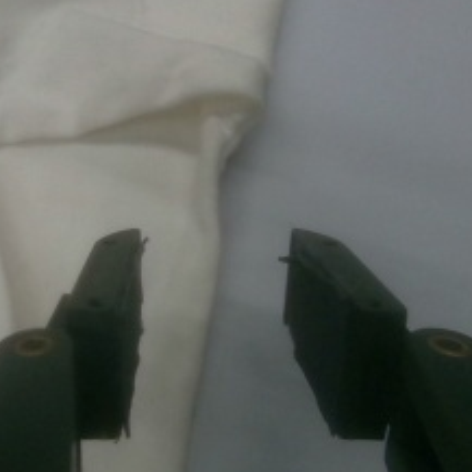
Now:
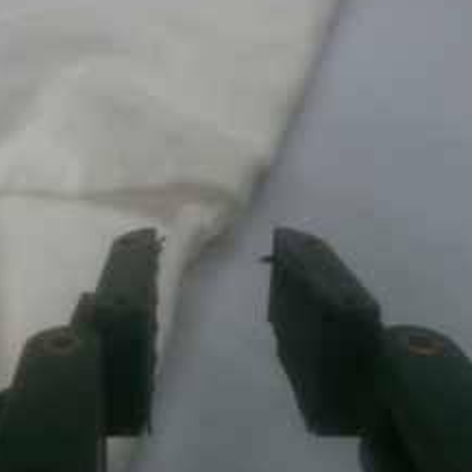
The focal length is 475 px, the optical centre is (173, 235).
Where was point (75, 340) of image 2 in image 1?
on the gripper
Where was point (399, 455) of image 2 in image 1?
on the gripper
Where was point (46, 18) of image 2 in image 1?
out of view
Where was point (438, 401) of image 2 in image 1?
on the gripper
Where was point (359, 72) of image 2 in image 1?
out of view
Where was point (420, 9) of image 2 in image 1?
out of view
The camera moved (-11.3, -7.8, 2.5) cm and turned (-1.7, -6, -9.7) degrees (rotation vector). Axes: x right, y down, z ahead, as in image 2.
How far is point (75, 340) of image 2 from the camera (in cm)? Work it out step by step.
In image 1: it moves with the camera, so can't triangulate
Estimated depth ≈ 6.9 cm
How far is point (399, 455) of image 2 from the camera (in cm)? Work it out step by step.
In image 1: it moves with the camera, so can't triangulate
Estimated depth ≈ 5.9 cm
